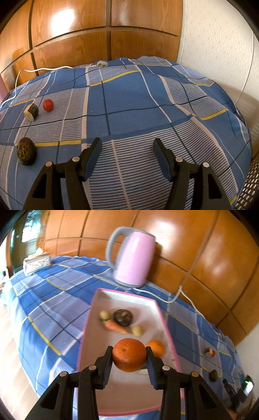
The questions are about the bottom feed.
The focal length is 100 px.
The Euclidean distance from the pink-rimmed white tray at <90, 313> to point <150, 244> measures thirty-one centimetres.
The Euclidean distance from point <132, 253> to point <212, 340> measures fifty-two centimetres.
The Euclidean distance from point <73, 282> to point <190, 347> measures forty-seven centimetres.
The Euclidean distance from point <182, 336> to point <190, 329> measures eight centimetres.
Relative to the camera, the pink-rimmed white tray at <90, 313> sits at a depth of twenty-one centimetres.
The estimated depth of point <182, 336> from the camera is twenty-nine centimetres.
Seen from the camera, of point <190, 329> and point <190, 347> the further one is point <190, 329>.
